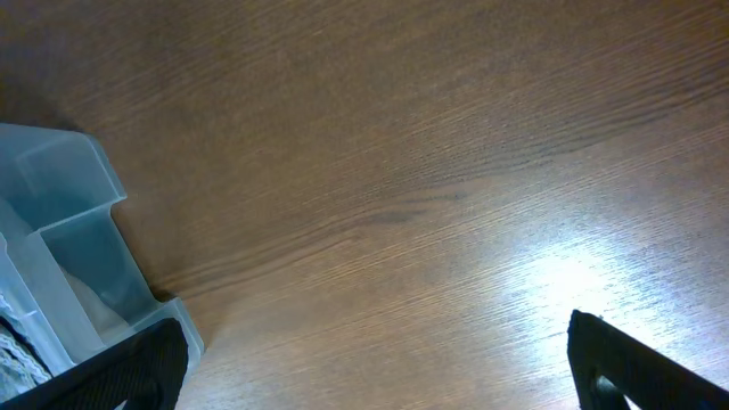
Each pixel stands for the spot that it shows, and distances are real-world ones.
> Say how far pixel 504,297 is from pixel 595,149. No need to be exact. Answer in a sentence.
My estimate is 15cm.
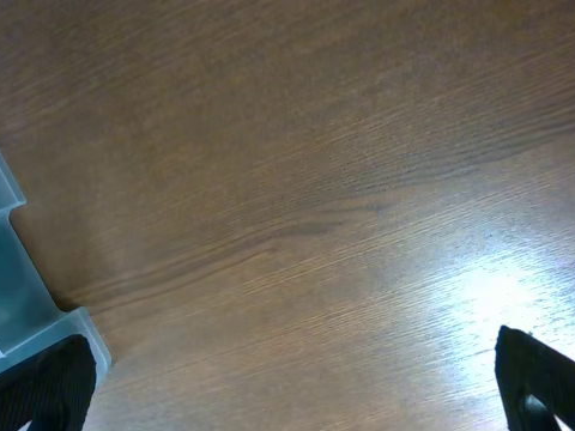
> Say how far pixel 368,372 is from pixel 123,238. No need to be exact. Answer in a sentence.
My estimate is 24cm.
